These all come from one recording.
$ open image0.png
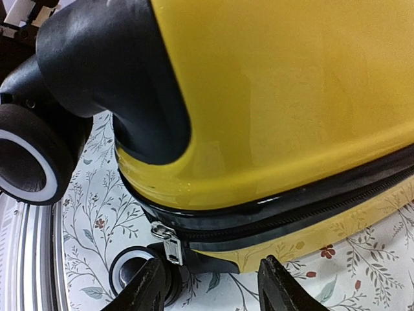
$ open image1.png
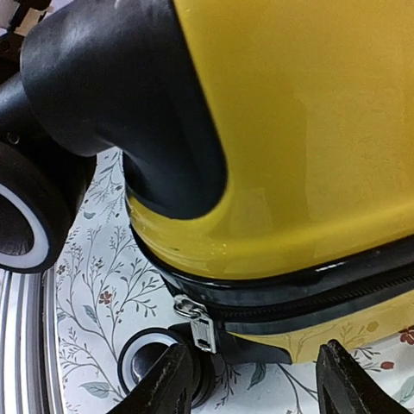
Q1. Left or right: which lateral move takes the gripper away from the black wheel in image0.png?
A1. Right.

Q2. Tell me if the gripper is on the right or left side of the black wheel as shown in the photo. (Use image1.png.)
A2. Right.

